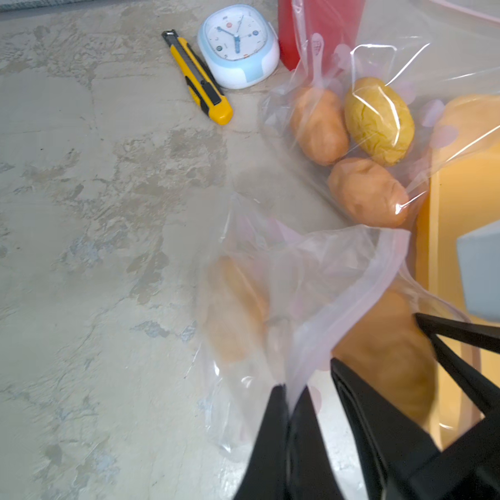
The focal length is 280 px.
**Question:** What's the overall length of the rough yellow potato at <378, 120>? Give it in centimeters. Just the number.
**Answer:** 8.1

